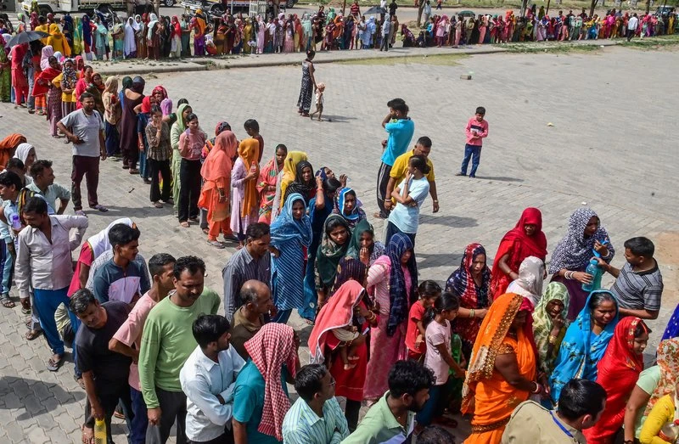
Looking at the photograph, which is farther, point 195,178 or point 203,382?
point 195,178

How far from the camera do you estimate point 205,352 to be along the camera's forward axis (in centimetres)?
371

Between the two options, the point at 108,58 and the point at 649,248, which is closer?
the point at 649,248

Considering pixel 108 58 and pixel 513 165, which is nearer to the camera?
pixel 513 165

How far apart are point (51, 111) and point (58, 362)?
26.6 ft

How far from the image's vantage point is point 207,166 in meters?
7.96

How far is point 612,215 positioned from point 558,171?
244 centimetres

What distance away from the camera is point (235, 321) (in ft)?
13.9

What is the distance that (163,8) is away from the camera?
30875 mm

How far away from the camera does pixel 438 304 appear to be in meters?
4.64

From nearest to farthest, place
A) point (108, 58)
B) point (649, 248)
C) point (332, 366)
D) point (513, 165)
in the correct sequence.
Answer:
point (332, 366), point (649, 248), point (513, 165), point (108, 58)

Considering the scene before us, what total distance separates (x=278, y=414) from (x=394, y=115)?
5817 millimetres

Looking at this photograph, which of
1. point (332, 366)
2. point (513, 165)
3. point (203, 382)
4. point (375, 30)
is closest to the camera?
point (203, 382)

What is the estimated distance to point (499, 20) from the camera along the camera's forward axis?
29.7 metres

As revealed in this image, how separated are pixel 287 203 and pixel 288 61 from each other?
1641 cm

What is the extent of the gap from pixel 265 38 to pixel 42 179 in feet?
57.4

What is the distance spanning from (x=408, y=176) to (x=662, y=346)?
3499mm

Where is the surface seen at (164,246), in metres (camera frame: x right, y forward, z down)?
(-2.22, 8.12, 0.31)

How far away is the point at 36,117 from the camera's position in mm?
13492

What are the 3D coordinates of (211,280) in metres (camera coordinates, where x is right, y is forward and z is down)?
(-1.47, 7.36, 0.67)

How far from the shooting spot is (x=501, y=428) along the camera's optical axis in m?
4.15

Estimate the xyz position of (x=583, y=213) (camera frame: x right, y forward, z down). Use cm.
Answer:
(223, 584, -8)

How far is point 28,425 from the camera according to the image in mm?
4953
